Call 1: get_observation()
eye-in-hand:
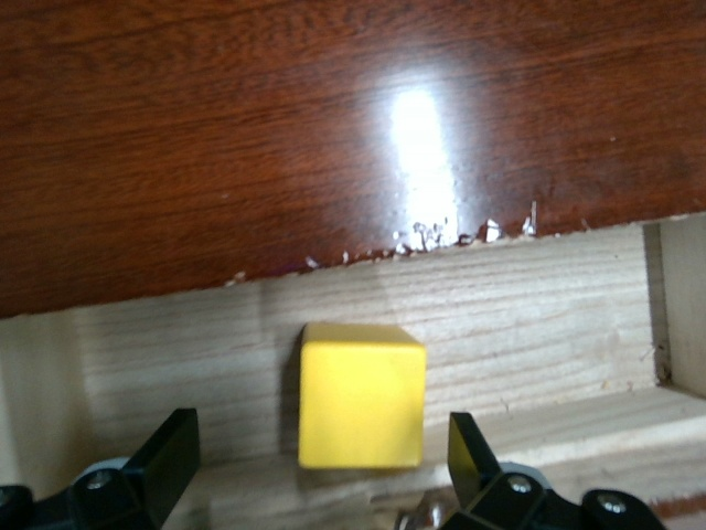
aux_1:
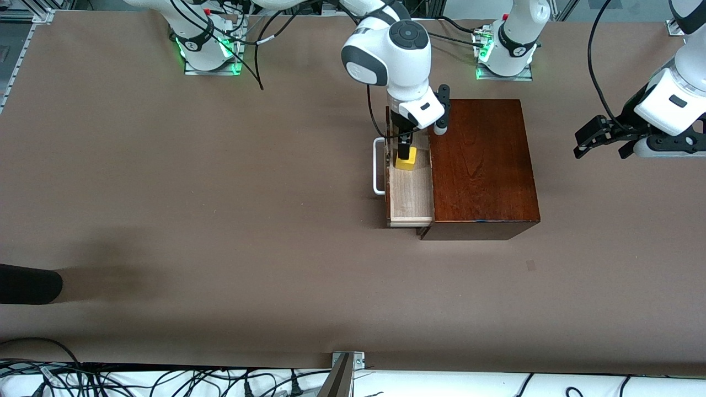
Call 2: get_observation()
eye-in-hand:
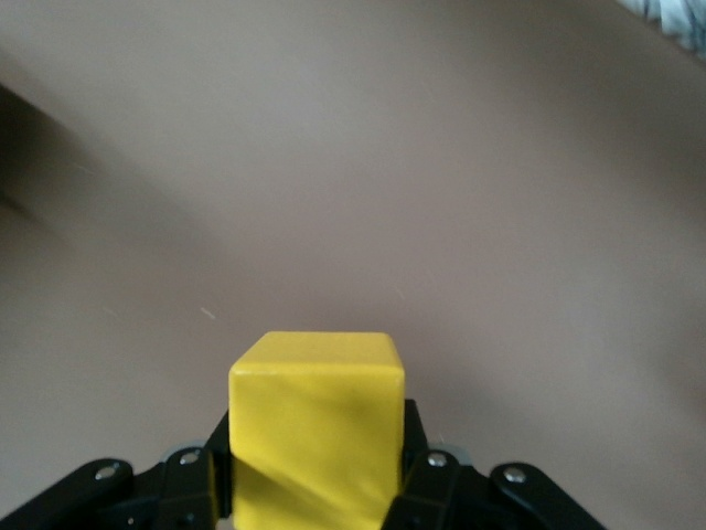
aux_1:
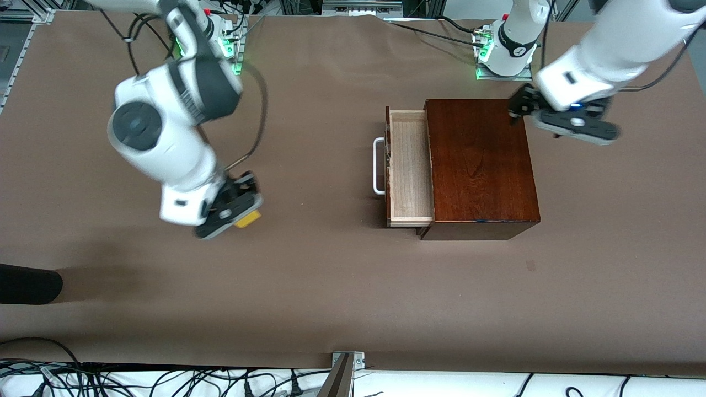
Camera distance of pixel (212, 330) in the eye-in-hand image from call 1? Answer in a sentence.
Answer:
The depth is 20.7 cm.
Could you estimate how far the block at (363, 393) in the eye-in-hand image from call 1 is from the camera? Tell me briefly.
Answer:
Somewhere near 16.8 cm.
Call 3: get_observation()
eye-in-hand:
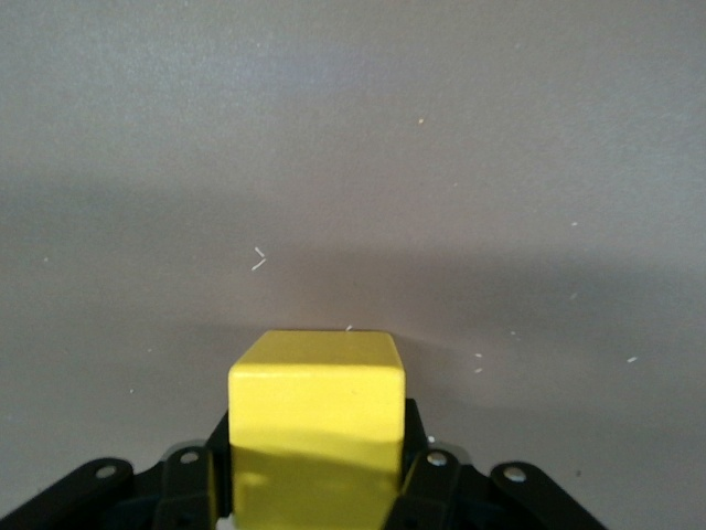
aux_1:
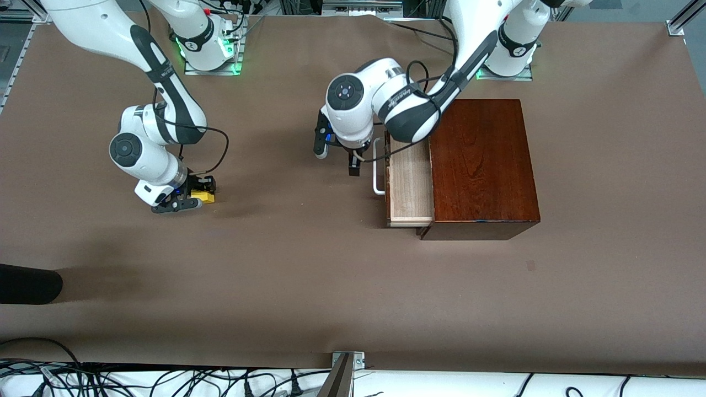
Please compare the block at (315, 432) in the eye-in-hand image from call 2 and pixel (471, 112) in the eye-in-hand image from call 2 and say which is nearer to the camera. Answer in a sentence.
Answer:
The closer one is the block at (315, 432) in the eye-in-hand image from call 2.
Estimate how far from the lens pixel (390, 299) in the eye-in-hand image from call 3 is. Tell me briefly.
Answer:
Close to 16.2 cm.
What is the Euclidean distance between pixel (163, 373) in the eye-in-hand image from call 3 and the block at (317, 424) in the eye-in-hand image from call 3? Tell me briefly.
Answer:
About 8.3 cm, straight-line.
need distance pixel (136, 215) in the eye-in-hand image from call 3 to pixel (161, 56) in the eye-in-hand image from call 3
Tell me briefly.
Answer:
About 5.8 cm.
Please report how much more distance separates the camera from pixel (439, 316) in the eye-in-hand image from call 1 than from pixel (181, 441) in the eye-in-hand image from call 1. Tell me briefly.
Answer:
Roughly 8.4 cm farther from the camera.
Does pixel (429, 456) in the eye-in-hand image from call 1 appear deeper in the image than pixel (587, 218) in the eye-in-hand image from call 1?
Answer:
Yes
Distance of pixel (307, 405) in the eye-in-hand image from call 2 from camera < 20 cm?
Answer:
Yes
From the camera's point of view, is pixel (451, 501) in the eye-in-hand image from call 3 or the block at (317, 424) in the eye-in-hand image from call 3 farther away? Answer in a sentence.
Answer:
That would be the block at (317, 424) in the eye-in-hand image from call 3.
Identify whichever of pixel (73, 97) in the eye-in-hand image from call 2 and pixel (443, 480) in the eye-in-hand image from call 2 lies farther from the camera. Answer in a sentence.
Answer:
My answer is pixel (73, 97) in the eye-in-hand image from call 2.
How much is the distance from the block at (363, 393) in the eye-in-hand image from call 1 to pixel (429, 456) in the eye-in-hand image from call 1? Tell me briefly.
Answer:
Best guess: 5.5 cm.
